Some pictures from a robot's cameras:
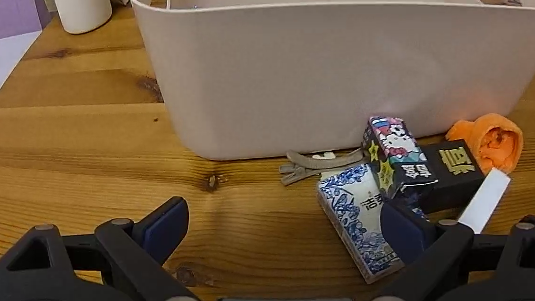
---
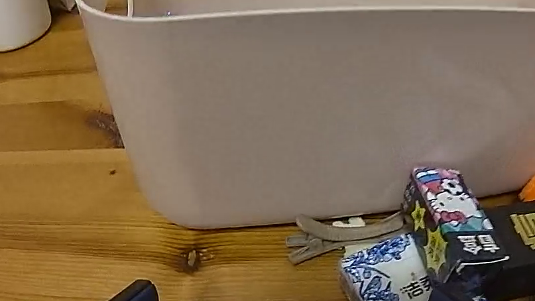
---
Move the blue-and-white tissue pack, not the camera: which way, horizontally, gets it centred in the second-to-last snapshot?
left

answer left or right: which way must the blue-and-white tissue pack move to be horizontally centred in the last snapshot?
left

